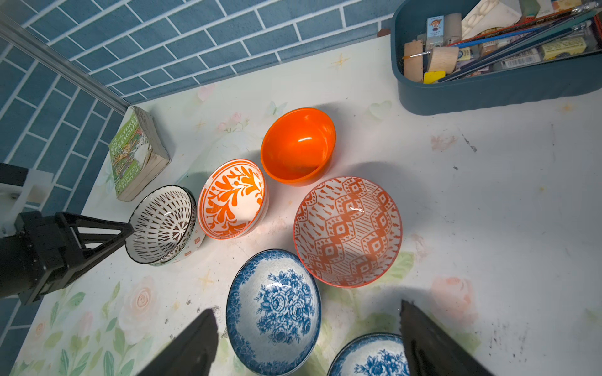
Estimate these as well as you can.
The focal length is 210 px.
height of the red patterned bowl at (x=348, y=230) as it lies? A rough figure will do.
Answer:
~5cm
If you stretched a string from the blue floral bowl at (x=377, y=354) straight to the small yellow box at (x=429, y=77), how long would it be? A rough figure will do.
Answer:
~33cm
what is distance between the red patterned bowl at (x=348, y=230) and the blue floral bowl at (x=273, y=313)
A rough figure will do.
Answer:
~14cm
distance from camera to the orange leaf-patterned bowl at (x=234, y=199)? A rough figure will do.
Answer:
~35cm
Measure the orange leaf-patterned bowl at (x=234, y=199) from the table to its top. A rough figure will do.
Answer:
~6cm
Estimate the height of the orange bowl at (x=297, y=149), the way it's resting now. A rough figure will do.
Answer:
~6cm
